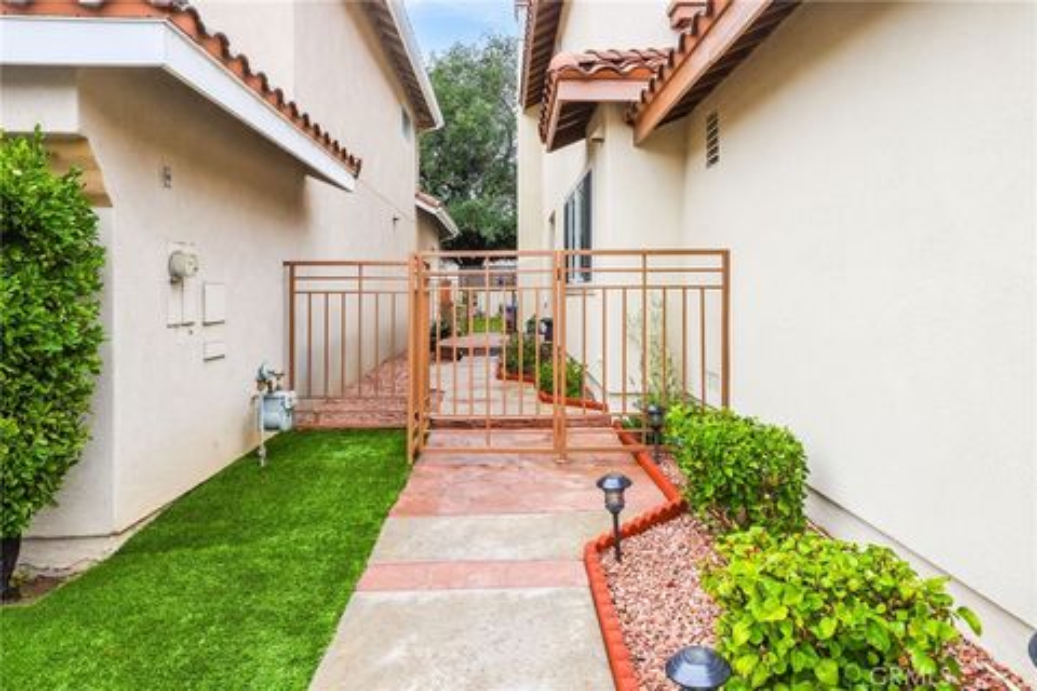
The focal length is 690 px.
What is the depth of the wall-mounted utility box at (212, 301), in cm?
637.1
